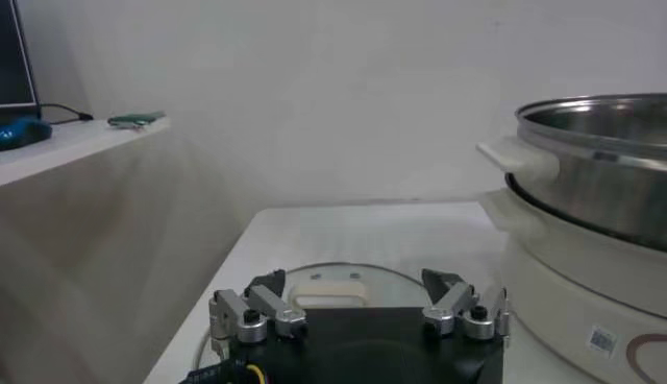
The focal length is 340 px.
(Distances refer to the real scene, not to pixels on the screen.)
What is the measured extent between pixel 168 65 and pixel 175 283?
0.500m

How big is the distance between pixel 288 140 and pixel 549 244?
1.644ft

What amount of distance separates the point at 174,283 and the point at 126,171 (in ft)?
0.942

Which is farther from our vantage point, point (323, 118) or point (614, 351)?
point (323, 118)

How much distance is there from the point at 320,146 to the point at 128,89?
0.403 m

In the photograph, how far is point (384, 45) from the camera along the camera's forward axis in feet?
1.993

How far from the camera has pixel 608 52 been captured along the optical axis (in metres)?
0.573

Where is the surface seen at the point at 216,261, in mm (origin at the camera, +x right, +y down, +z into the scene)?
(-281, 154, 797)

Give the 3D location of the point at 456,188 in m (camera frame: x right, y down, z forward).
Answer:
(0.241, -0.014, 0.685)

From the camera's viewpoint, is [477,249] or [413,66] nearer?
[477,249]

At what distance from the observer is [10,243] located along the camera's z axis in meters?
0.836

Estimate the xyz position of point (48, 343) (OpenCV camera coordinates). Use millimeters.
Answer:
(-806, 414, 948)

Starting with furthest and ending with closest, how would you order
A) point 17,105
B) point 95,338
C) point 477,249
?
point 95,338, point 17,105, point 477,249

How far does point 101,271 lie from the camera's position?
84.0 centimetres

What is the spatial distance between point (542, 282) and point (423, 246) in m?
0.224

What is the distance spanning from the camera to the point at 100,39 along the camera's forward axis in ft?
2.153

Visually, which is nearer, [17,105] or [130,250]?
[17,105]

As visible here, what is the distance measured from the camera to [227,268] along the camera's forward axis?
1.688 ft

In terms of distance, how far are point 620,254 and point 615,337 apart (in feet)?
0.238

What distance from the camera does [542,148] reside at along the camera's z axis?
293 mm

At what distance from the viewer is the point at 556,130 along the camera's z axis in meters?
0.276

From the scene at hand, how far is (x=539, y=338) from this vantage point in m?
0.350

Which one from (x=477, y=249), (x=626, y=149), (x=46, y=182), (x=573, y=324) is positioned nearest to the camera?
(x=626, y=149)
